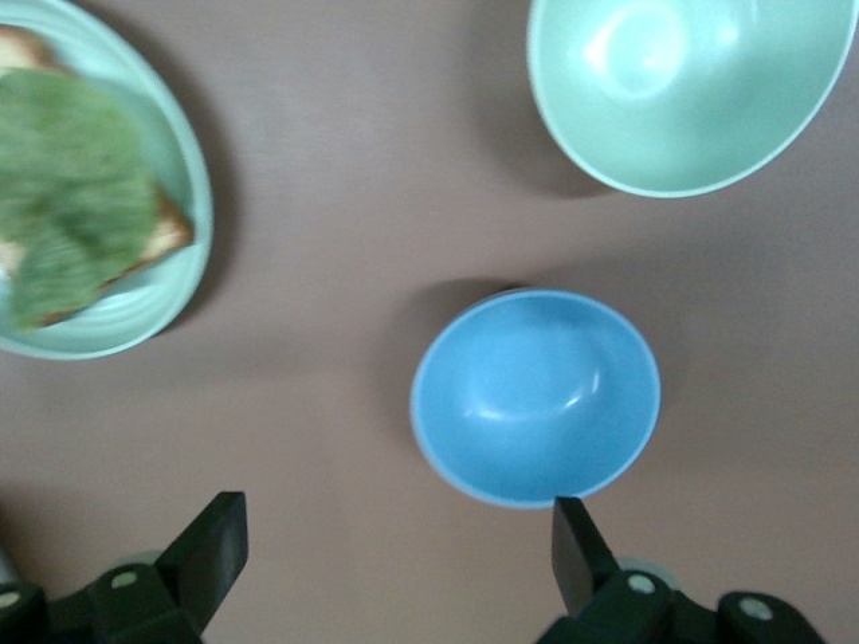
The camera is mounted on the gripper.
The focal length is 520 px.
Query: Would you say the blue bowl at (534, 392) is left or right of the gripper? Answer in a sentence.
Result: For the blue bowl at (534, 392), it's right.
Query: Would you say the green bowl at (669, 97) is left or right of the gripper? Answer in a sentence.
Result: For the green bowl at (669, 97), it's right.
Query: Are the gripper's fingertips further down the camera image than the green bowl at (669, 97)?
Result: Yes.
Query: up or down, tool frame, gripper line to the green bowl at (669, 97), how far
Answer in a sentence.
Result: Nudge it 6.8in up.
